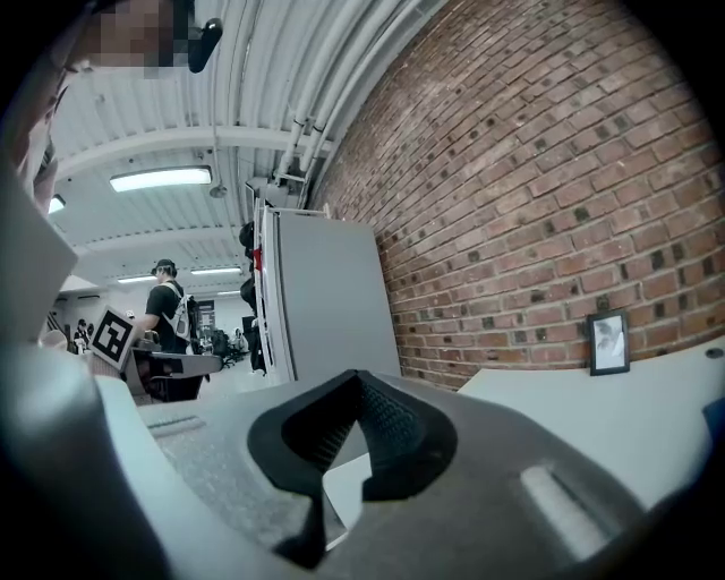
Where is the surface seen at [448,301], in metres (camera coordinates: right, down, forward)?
(0.355, 0.059, 0.636)

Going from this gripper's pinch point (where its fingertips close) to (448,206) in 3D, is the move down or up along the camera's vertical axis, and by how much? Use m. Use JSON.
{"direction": "up", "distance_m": 0.368}

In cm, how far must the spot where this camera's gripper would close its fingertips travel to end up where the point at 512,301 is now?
58.4

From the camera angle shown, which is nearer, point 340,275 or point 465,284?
point 465,284

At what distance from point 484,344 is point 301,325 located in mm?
666

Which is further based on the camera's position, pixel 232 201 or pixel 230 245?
pixel 230 245

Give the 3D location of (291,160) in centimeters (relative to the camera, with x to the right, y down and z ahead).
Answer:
(-64.0, -121.3, 135.9)

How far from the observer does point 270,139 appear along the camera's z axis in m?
1.228

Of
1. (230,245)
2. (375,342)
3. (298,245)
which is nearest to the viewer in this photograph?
(298,245)

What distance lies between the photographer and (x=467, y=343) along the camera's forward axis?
569mm

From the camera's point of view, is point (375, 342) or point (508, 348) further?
point (375, 342)

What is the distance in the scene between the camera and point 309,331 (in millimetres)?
623

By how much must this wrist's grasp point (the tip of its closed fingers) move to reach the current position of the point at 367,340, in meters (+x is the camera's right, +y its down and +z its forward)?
(0.046, 0.183, 0.633)

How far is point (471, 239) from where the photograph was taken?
0.531m

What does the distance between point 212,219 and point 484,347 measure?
371.0 centimetres

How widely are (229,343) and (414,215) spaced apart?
619.9 cm

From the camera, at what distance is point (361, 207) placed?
1106 mm

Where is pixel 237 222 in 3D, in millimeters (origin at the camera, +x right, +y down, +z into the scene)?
(-2163, -1151, 2582)

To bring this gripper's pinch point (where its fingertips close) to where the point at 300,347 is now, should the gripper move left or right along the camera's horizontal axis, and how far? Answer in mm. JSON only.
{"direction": "left", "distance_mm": 205}

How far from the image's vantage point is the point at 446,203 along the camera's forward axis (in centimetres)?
59.3

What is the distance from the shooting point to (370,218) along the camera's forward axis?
3.377 feet

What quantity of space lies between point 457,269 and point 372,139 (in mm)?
1003

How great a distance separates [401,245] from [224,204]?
2.831 m

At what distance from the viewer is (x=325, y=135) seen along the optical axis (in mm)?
1142

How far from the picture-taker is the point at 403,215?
79.8 cm

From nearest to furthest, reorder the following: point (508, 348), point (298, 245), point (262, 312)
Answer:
point (508, 348) < point (298, 245) < point (262, 312)

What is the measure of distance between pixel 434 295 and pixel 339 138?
63.99 inches
